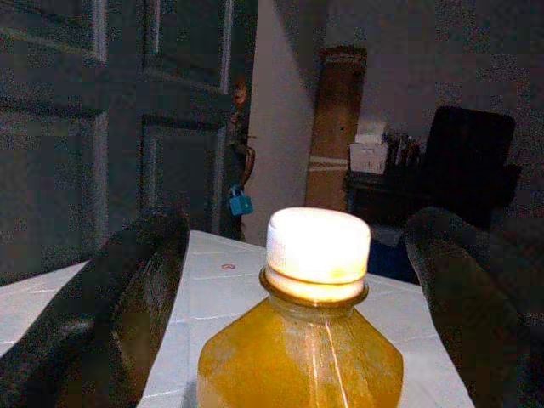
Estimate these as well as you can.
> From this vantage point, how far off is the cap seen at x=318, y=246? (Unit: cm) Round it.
about 9 cm
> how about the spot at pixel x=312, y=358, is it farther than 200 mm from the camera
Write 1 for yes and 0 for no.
0
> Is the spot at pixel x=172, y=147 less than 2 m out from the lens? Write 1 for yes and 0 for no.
1
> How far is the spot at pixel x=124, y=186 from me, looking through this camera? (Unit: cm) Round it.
about 59 cm
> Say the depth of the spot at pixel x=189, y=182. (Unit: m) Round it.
about 0.75 m
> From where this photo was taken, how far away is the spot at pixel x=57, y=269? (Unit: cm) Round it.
about 50 cm
